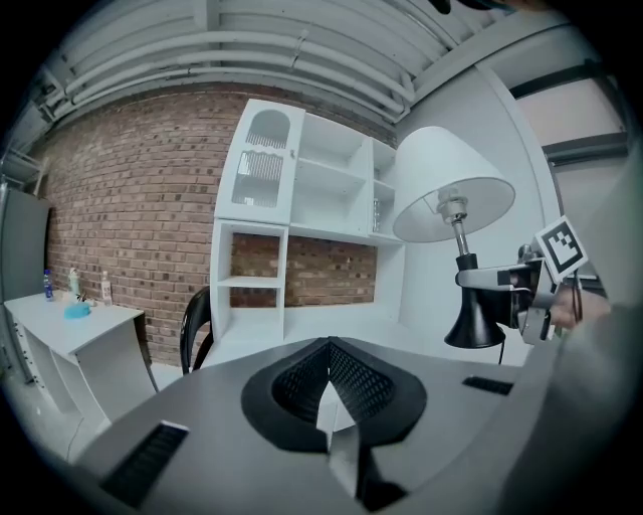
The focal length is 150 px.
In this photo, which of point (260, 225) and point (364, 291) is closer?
point (260, 225)

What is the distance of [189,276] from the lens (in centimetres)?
69.8

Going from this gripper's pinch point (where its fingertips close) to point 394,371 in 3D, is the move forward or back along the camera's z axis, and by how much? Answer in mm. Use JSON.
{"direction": "back", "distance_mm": 52}

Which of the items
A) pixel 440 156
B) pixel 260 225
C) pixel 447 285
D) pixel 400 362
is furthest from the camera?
pixel 447 285

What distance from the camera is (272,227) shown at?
0.581 m

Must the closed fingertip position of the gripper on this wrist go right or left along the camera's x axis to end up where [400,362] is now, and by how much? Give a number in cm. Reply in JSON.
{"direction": "right", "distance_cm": 3.3}

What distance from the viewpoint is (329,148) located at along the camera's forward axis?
86.7cm

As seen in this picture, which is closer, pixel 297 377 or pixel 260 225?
pixel 297 377

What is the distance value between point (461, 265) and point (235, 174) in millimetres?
727

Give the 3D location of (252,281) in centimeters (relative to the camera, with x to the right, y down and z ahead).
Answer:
(-29.5, 9.4, 59.8)

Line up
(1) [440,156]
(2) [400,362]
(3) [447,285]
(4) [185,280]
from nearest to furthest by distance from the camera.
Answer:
1. (2) [400,362]
2. (1) [440,156]
3. (4) [185,280]
4. (3) [447,285]

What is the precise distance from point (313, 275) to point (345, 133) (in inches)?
34.92

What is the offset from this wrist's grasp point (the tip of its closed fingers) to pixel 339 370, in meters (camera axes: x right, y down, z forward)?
(0.002, 0.020, -0.023)

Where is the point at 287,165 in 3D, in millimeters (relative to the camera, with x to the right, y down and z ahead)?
(-151, -397, 578)

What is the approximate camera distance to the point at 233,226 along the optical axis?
57.2 cm

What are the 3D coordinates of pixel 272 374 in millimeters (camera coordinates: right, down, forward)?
(-23, 53, 58)

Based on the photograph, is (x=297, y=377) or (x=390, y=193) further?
(x=390, y=193)

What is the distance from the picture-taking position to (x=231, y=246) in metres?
0.779

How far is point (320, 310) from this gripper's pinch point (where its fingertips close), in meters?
0.837

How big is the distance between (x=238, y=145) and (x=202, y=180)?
421 mm

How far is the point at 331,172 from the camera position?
70.3 cm

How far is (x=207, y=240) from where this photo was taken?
73.6 centimetres

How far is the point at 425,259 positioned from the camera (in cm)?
102.1

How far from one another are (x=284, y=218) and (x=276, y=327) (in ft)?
1.731

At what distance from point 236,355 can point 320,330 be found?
41.7 cm

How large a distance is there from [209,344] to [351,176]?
103.1 centimetres

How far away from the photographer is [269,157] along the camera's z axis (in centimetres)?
55.4
